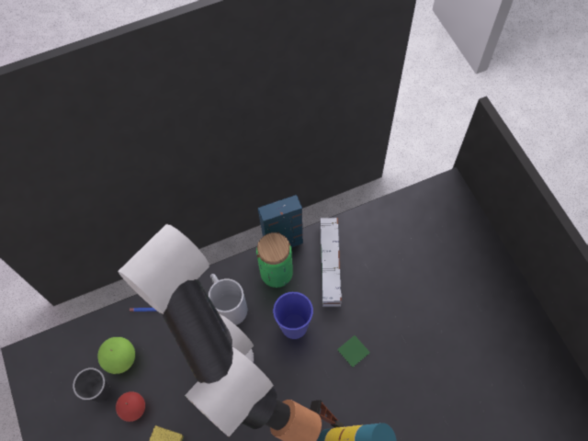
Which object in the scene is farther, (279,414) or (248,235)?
(248,235)

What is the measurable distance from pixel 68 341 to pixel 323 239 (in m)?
0.624

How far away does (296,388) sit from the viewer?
1.455 metres

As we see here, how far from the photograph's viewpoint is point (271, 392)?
1096 mm

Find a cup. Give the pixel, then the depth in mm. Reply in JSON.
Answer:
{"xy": [293, 314], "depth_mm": 1522}

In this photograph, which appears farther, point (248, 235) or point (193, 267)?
point (248, 235)

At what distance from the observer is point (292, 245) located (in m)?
1.589

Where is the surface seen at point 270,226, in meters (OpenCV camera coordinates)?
(-0.051, 0.013, 1.453)

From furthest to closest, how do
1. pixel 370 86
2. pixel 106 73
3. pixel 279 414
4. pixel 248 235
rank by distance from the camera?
pixel 248 235
pixel 370 86
pixel 106 73
pixel 279 414

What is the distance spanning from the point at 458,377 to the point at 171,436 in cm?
62.6

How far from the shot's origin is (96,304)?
218.7 cm

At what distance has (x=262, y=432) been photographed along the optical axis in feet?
4.649

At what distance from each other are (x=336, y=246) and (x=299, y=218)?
139 mm

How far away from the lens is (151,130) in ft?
5.262

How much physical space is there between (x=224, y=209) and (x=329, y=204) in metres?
0.412

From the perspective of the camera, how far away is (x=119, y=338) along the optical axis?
1452 millimetres

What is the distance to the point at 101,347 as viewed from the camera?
56.68 inches

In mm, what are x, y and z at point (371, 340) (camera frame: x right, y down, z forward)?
(173, 268, 1496)
